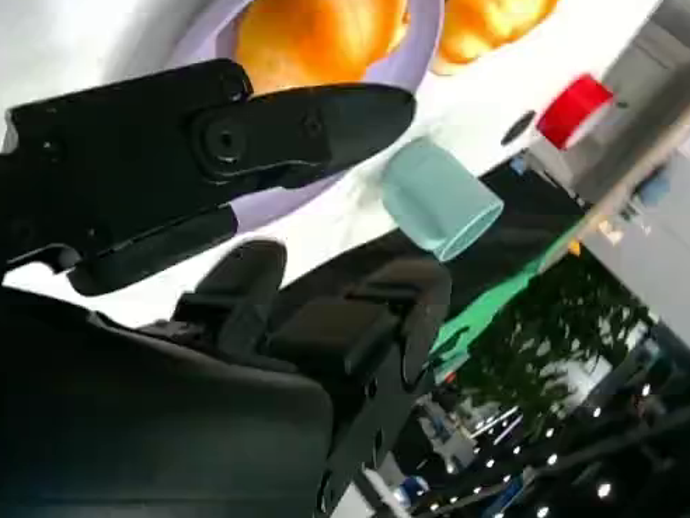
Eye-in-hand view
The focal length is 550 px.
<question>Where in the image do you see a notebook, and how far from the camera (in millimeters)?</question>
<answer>not found</answer>
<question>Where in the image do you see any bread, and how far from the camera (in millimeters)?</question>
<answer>(323, 14), 232 mm</answer>
